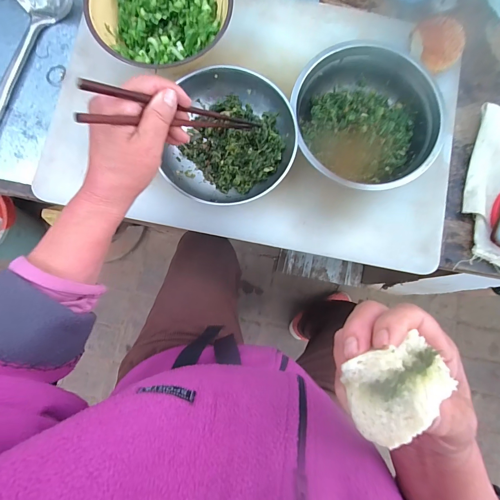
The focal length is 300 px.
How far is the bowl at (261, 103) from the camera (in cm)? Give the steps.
Edge pixels: (227, 65), (227, 206)
Real size ≈ 19.7 cm
Size in pixels = 206 − 65 = 141 px
Depth = focal length × real size / size in pixels = 300 × 19.7 / 141 = 41.9 cm
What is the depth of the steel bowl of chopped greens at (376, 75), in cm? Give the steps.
Edge pixels: (290, 103), (443, 103)
Real size ≈ 22.2 cm
Size in pixels = 443 − 290 = 153 px
Depth = focal length × real size / size in pixels = 300 × 22.2 / 153 = 43.5 cm
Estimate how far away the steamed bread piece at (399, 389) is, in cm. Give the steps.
Edge pixels: (351, 416), (448, 368)
Real size ≈ 5.7 cm
Size in pixels = √((448 − 351)² + (416 − 368)²) = 108 px
Depth = focal length × real size / size in pixels = 300 × 5.7 / 108 = 15.8 cm
